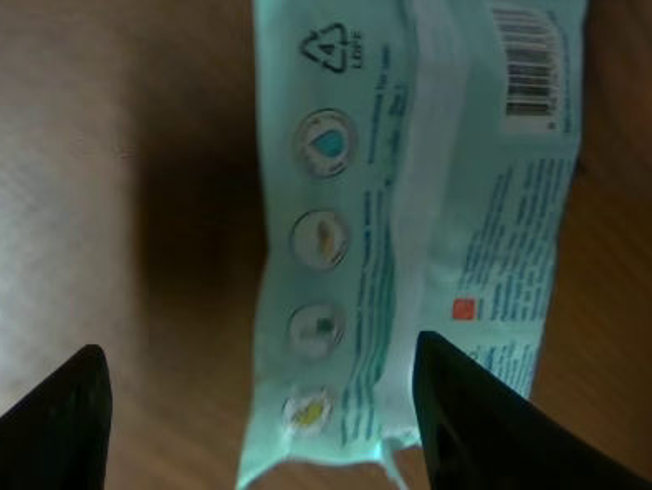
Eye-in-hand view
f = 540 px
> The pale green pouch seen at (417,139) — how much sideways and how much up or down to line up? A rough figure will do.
Move the gripper 3 centimetres right and 4 centimetres up.
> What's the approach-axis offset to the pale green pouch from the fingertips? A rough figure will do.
Close to 3 centimetres.
